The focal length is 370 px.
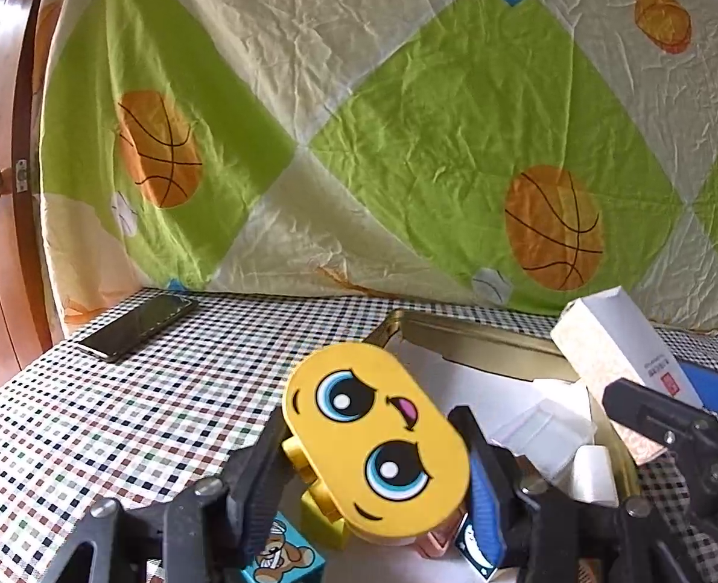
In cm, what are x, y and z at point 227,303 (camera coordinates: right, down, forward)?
(-17.4, 1.4, 46.7)

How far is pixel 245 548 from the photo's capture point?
64mm

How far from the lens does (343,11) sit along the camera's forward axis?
338mm

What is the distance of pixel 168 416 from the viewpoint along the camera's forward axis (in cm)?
24.9

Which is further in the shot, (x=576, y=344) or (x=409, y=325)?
(x=409, y=325)

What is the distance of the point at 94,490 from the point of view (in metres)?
0.167

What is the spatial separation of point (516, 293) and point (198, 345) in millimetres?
397

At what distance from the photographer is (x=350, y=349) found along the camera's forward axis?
0.364 ft

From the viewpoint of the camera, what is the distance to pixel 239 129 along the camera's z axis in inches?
15.99

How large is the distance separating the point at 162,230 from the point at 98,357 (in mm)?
194

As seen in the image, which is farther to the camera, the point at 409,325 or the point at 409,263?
the point at 409,263

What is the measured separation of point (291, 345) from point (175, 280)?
220 mm

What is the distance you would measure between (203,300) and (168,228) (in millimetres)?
109

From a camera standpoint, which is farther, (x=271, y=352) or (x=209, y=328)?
(x=209, y=328)

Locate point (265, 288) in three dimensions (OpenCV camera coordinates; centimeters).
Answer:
(-12.3, -0.5, 47.5)

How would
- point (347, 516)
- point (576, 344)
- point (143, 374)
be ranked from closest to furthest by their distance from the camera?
1. point (347, 516)
2. point (576, 344)
3. point (143, 374)

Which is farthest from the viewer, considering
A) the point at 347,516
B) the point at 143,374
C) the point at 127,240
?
the point at 127,240

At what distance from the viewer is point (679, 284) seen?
1.378ft

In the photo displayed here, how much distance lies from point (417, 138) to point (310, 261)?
0.203 metres

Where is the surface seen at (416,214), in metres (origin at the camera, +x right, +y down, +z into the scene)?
(0.068, -0.093, 0.433)

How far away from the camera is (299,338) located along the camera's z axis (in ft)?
1.277

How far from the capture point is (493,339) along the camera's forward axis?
318 millimetres

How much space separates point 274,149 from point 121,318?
0.921 ft
